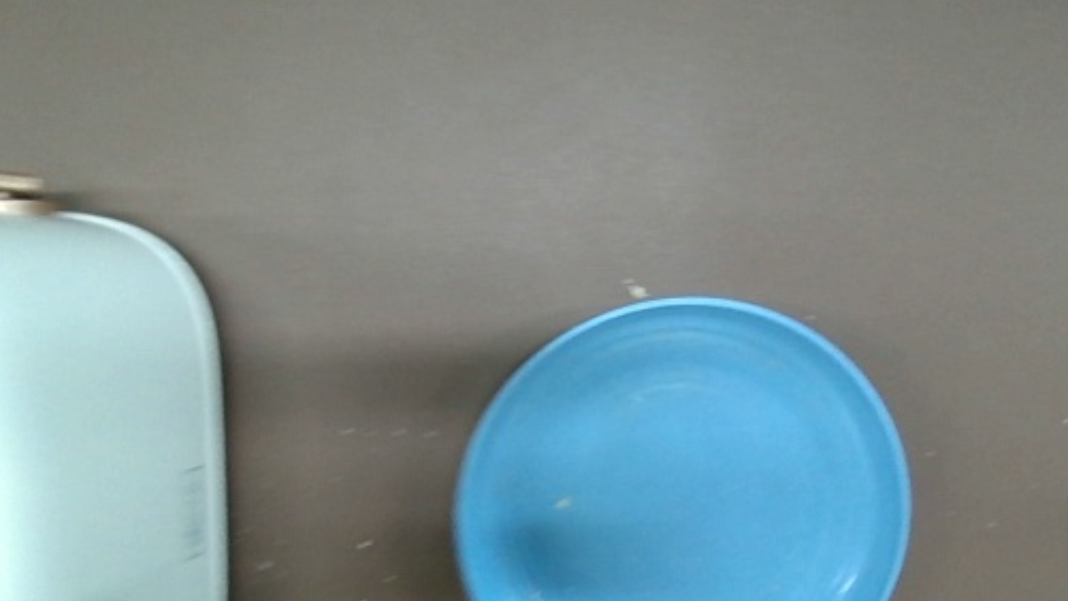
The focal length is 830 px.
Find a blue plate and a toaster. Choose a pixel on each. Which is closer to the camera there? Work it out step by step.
Blue plate: pixel (683, 510), depth ~ 38.0 cm
Toaster: pixel (39, 540), depth ~ 22.9 cm
Comparison: 22.9 < 38.0
Closer: toaster
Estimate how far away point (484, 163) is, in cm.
35.4
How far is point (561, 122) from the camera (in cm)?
35.2
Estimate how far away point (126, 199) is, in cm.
35.0
